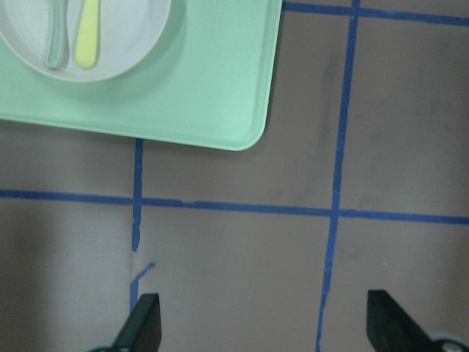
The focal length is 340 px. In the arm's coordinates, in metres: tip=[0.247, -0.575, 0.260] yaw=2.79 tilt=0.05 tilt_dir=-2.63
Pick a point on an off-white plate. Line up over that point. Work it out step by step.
Off-white plate: pixel (133, 25)
Going straight down, the gripper lands at: (240, 210)
Gap right in the picture ≈ -0.120 m
Gap up in the picture ≈ 0.219 m
Picture right, in the arm's axes = (cos(yaw), sin(yaw)) = (cos(2.79), sin(2.79)) = (-0.939, 0.344)
Picture up, in the arm's axes = (-sin(yaw), cos(yaw)) = (-0.344, -0.939)
Move = gap right × picture right + gap up × picture up = -0.120 × (-0.939, 0.344) + 0.219 × (-0.344, -0.939) = (0.037, -0.247) m
Target = tip + move = (0.247, -0.575) + (0.037, -0.247) = (0.284, -0.822) m
Length of the move = √(0.037² + (-0.247)²) = 0.250 m
Lined up already (within 0.02 m)? 0.250 ≥ 0.02, so no
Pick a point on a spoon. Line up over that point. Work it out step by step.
Spoon: pixel (89, 32)
Going straight down, the gripper lands at: (240, 210)
Gap right in the picture ≈ -0.169 m
Gap up in the picture ≈ 0.211 m
Picture right, in the arm's axes = (cos(yaw), sin(yaw)) = (cos(2.79), sin(2.79)) = (-0.939, 0.344)
Picture up, in the arm's axes = (-sin(yaw), cos(yaw)) = (-0.344, -0.939)
Move = gap right × picture right + gap up × picture up = -0.169 × (-0.939, 0.344) + 0.211 × (-0.344, -0.939) = (0.086, -0.256) m
Target = tip + move = (0.247, -0.575) + (0.086, -0.256) = (0.333, -0.831) m
Length of the move = √(0.086² + (-0.256)²) = 0.270 m
Lined up already (within 0.02 m)? 0.270 ≥ 0.02, so no
